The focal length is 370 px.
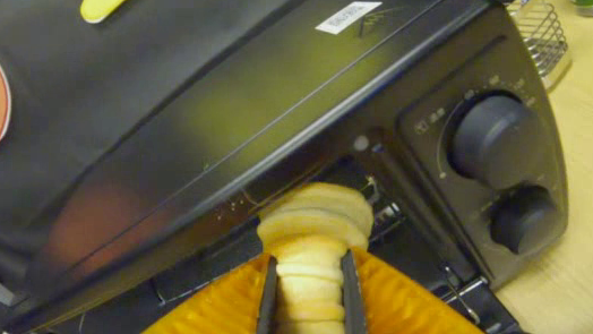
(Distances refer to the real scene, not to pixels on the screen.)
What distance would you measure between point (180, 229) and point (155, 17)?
1.500ft

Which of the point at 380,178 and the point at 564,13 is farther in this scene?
the point at 564,13

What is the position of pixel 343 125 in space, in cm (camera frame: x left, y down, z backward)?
(-1.3, -1.3, -9.9)

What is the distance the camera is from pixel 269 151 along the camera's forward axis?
0.341ft

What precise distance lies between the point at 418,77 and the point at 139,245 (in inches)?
4.12

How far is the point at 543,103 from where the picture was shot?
0.111 m

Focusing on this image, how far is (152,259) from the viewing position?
4.50 inches

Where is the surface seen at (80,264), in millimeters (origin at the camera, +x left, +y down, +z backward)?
(92, 51, -136)

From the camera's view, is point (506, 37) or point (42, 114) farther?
point (42, 114)

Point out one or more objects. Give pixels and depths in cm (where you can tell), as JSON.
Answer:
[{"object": "small white sticker", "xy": [346, 15]}, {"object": "small wire basket", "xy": [541, 28]}, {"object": "toaster oven", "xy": [302, 108], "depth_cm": 11.2}]

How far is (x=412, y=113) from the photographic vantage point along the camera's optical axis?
102mm

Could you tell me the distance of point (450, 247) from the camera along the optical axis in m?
0.144

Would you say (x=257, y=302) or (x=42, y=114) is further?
(x=42, y=114)

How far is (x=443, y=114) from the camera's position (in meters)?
0.104

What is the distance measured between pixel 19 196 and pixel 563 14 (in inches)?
34.83

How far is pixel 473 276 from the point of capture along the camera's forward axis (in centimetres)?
16.5

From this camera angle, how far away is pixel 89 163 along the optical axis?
523 millimetres

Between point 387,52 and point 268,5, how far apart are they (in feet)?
1.343
